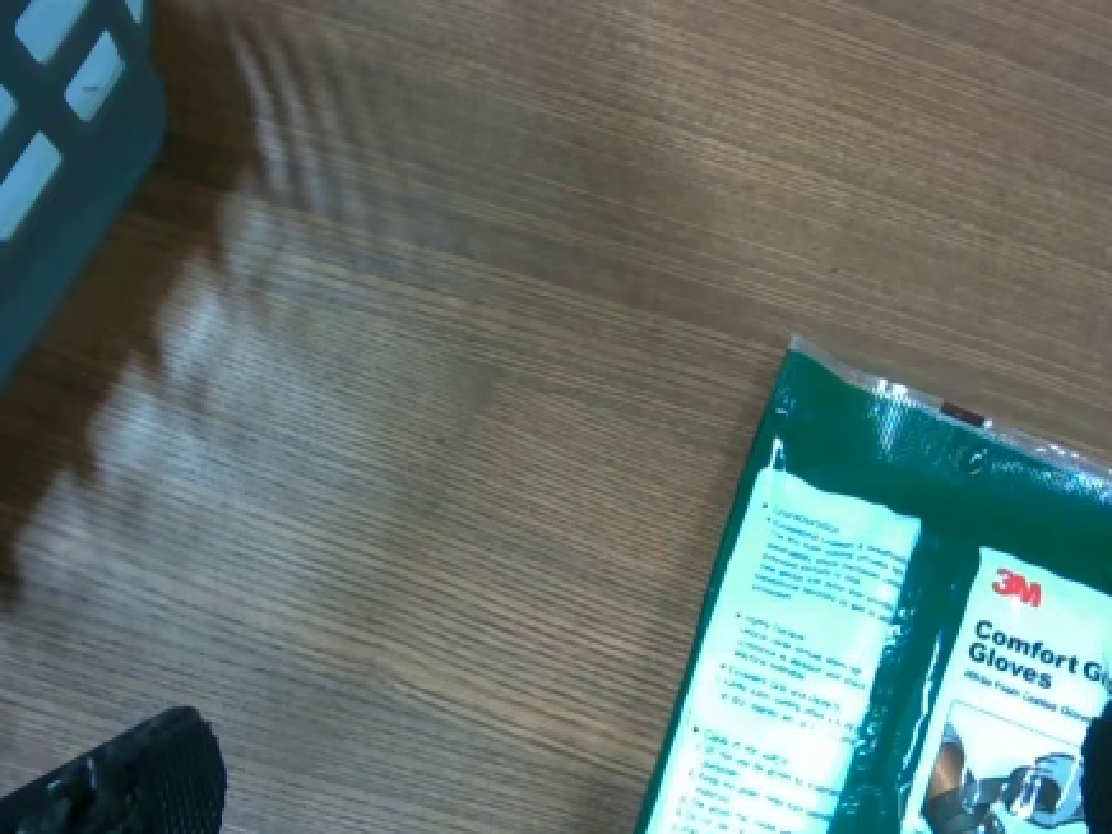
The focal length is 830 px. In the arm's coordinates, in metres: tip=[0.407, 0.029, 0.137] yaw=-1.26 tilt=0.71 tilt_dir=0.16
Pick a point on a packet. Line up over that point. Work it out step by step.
Packet: pixel (927, 621)
Going straight down, the gripper lands at: (586, 699)
Offset right in the picture ≈ 0.098 m
Offset up in the picture ≈ 0.023 m
Picture right, in the arm's axes = (cos(yaw), sin(yaw)) = (cos(-1.26), sin(-1.26)) = (0.306, -0.952)
Picture up, in the arm's axes = (-sin(yaw), cos(yaw)) = (0.952, 0.306)
Move = offset right × picture right + offset up × picture up = 0.098 × (0.306, -0.952) + 0.023 × (0.952, 0.306) = (0.052, -0.086) m
Target = tip + move = (0.407, 0.029) + (0.052, -0.086) = (0.459, -0.057) m
Distance to move = √(0.052² + (-0.086)²) = 0.100 m
Already lined up (within 0.02 m)? 0.100 ≥ 0.02, so no
